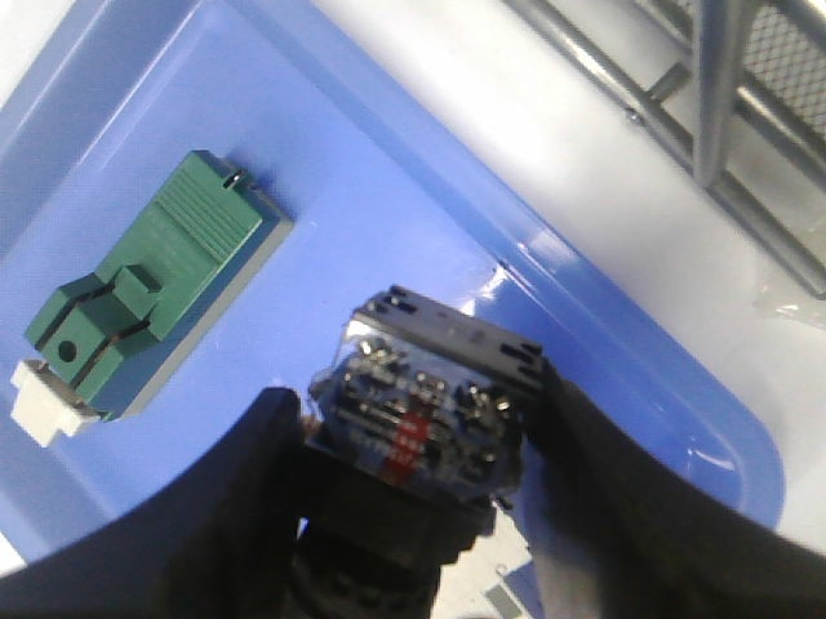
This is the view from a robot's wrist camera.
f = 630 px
teleop here, will the button fit between the pads at 5 cm open? (Y/N)
Y

What is the true 3D distance from the blue tray at (387, 192) to the button at (418, 413)? Roughly is fine.
17 cm

What distance is the button from the camera at? Roughly is fine.
11 cm

